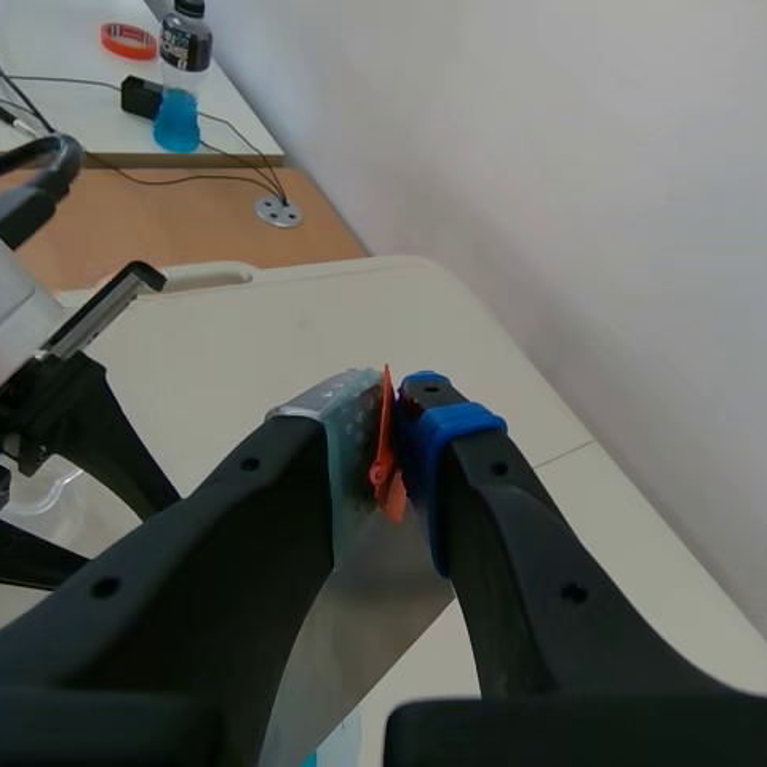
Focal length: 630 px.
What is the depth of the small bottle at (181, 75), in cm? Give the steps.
Real size ≈ 6.1 cm
Opposite edges: (162, 74), (204, 77)
Apparent size = √((204 − 162)² + (77 − 74)²) = 42 px
Depth = focal length × real size ÷ apparent size = 630 × 6.1 ÷ 42 = 91.5 cm
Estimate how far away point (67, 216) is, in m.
0.802
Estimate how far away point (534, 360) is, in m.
0.796
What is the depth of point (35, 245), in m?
0.753
